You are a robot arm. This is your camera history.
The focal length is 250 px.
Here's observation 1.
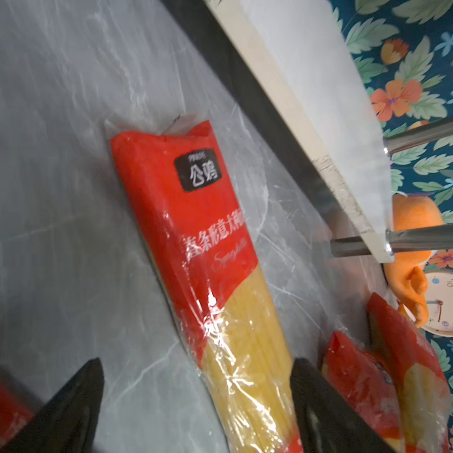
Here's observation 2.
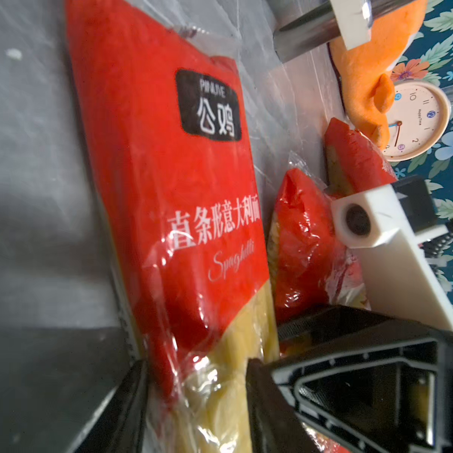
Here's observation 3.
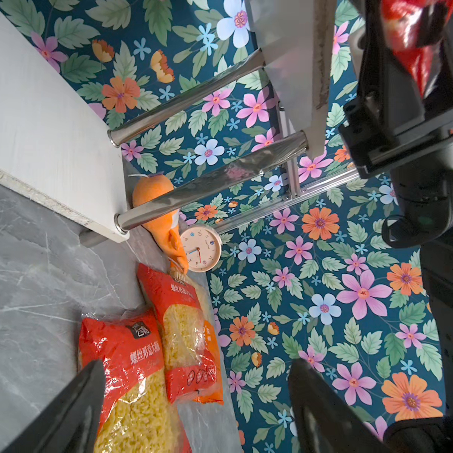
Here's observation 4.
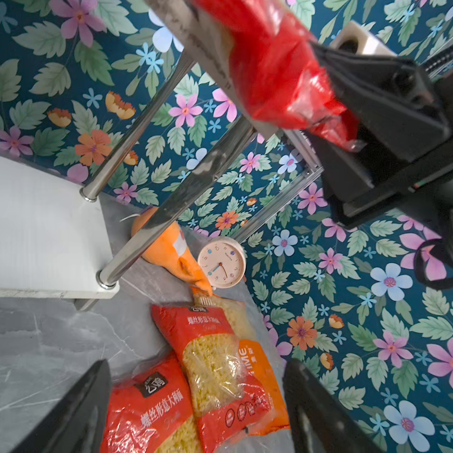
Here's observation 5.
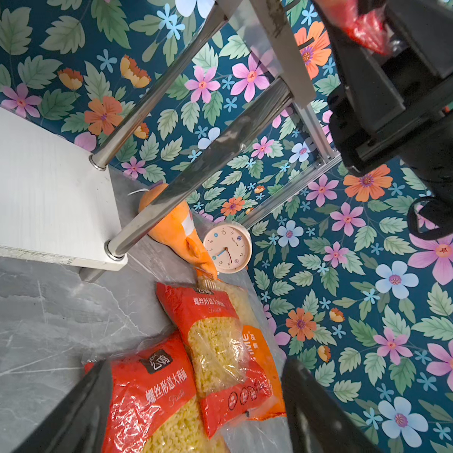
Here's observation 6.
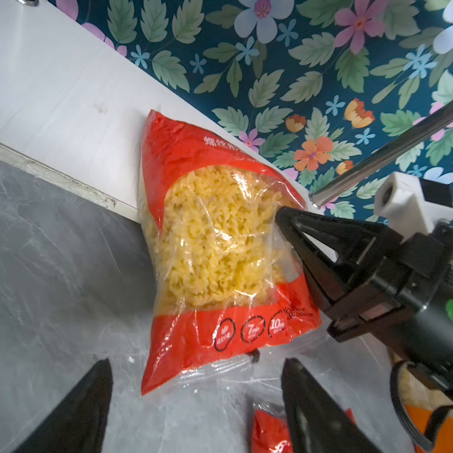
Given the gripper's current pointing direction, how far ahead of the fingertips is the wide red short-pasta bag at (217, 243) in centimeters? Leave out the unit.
10.2

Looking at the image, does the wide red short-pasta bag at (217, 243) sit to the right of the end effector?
Yes

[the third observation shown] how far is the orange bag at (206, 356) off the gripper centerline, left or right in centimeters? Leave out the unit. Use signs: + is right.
+1.8

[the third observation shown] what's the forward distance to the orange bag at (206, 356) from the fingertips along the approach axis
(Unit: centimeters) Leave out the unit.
27.5

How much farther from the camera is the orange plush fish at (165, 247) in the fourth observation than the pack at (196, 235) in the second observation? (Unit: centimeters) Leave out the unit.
40.4

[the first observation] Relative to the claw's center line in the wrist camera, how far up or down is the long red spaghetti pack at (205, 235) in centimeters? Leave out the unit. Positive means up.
+1.6

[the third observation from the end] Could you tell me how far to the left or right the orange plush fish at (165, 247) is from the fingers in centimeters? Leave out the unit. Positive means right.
-6.2

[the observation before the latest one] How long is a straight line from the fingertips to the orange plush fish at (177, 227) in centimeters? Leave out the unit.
39.4

